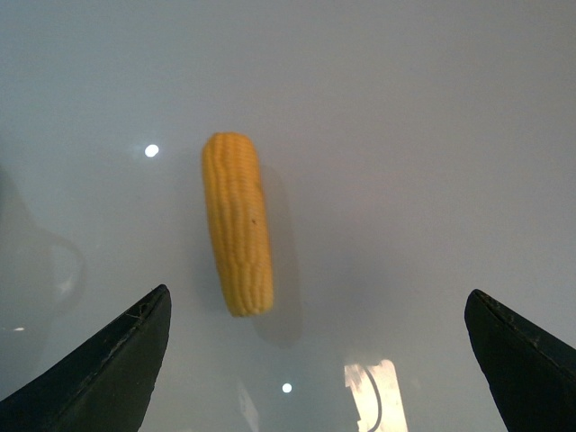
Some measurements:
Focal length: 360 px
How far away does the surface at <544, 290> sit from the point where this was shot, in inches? 11.8in
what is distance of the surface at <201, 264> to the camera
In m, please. 0.314m
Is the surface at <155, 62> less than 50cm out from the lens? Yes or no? Yes
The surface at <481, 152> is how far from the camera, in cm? 33.6cm
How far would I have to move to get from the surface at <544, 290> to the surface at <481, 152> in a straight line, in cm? 13.3cm
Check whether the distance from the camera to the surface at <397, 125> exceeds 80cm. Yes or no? No
